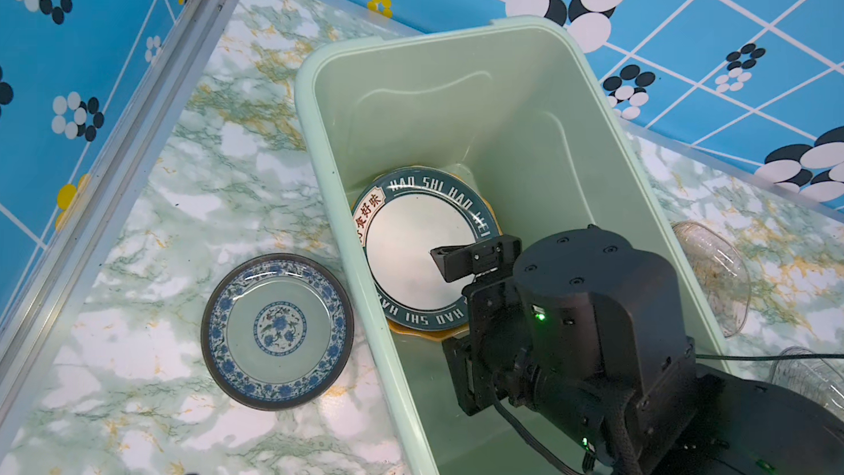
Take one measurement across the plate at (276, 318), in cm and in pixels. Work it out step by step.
Actual size ≈ 15.3 cm
Opposite edges: (277, 254), (277, 409)
Size in the image = 409 - 254 = 155 px
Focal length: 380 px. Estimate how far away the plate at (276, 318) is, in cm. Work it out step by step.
Depth = focal length * actual size / size in the image = 380 * 15.3 / 155 = 37.5 cm
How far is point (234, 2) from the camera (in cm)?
52.1
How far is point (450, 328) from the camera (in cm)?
42.8
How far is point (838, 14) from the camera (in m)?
0.44
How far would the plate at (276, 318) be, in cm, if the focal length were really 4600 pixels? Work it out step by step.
Depth = focal length * actual size / size in the image = 4600 * 15.3 / 155 = 454.1 cm
